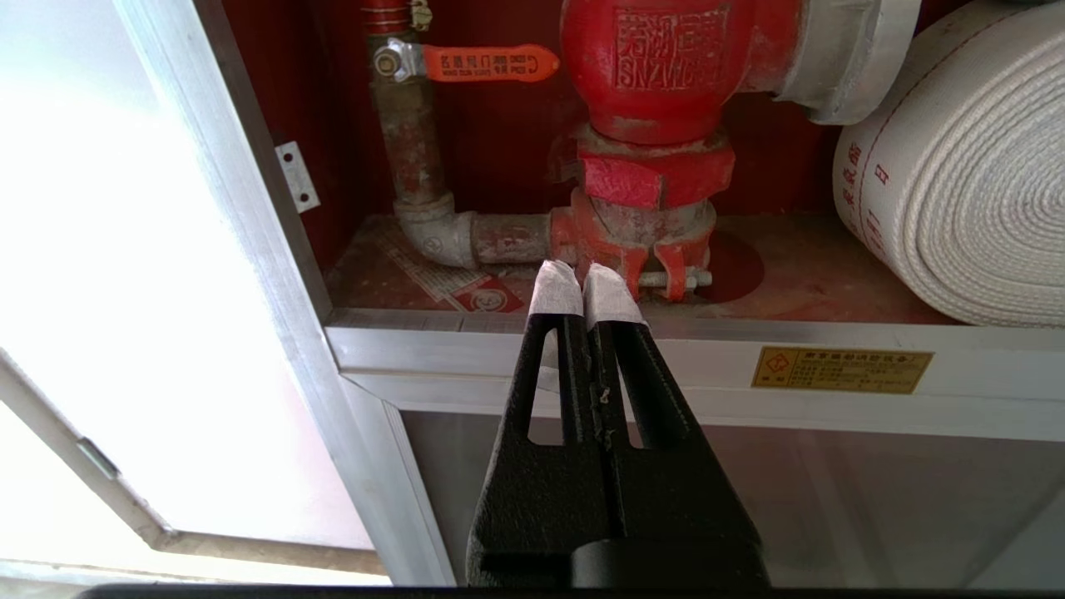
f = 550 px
The physical length of the small yellow label near <840, 370> comes to roughly 9.3 centimetres.
Checking the small yellow label near <840, 370> against the valve near <657, 76>, the farther from the camera turns out to be the small yellow label.
The picture puts the white hose roll near <965, 191> at a depth of 27.9 centimetres.
